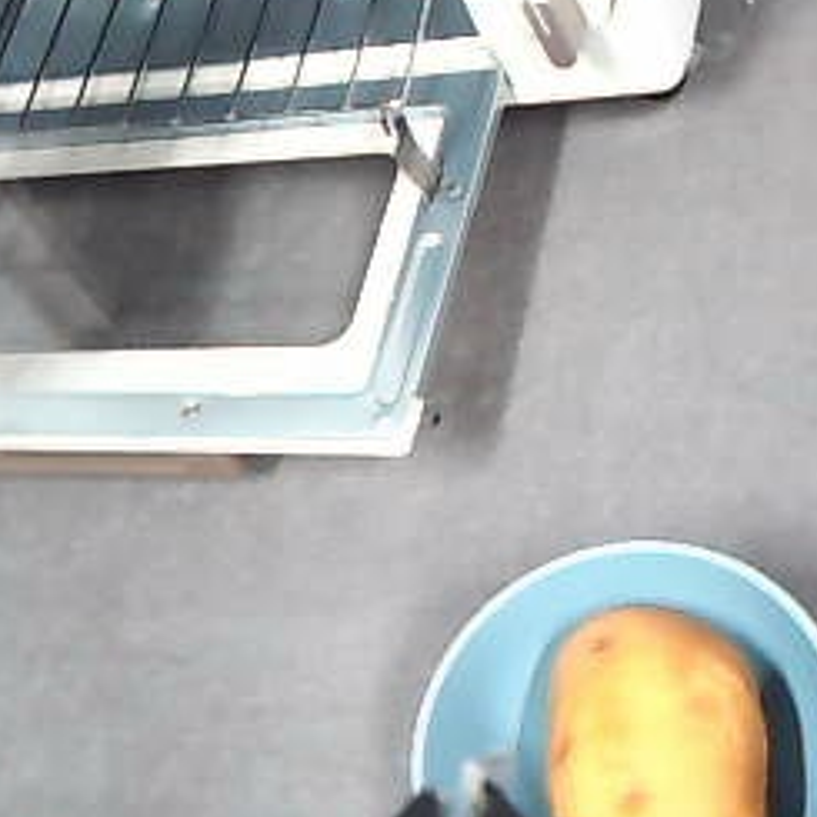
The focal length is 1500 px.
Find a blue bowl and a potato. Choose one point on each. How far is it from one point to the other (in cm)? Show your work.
Blue bowl: at (485, 705), depth: about 45.1 cm
Potato: at (655, 718), depth: about 40.0 cm
Gap across the image: about 4.5 cm
Depth gap = 45.1 - 40.0 = 5.1 cm
Total distance = sqrt(gap across the image^2 + depth gap^2) = sqrt(4.5^2 + 5.1^2) = 6.8 cm
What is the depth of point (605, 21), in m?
0.513
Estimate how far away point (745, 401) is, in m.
0.504
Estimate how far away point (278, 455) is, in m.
0.560
